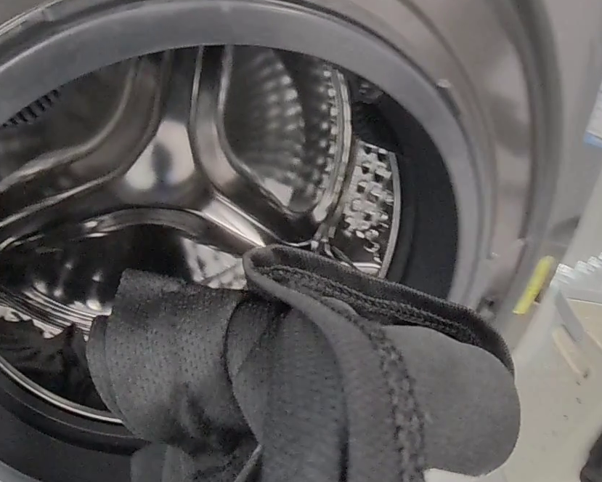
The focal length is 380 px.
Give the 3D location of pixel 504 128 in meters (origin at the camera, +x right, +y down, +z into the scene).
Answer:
(0.111, -0.061, 0.186)

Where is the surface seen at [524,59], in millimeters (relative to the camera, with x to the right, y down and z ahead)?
(115, -93, 163)

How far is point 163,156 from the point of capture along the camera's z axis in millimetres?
391

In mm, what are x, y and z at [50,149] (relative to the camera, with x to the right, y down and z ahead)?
(-260, -93, 340)

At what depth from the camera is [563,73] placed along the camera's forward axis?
0.176 meters

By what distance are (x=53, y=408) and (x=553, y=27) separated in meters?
0.387

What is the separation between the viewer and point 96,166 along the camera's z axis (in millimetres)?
363

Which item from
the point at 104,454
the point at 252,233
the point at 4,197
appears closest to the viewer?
the point at 104,454

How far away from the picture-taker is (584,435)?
0.438 metres

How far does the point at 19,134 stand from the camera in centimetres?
32.9

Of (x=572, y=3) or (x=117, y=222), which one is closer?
(x=572, y=3)

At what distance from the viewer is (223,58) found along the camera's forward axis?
1.238ft

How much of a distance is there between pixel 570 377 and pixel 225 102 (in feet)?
2.062

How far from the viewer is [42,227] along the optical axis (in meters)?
0.380

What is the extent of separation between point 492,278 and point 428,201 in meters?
0.084

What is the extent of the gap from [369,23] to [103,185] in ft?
1.159

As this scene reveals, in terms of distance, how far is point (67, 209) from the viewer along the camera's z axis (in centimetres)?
38.0

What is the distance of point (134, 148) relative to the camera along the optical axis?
369 millimetres

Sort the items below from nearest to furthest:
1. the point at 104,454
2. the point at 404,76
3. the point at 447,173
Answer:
1. the point at 404,76
2. the point at 447,173
3. the point at 104,454

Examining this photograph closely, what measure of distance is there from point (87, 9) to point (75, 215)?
1.197 feet

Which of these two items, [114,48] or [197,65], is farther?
[197,65]

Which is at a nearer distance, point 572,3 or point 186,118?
point 572,3

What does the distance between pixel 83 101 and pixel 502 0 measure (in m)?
0.368
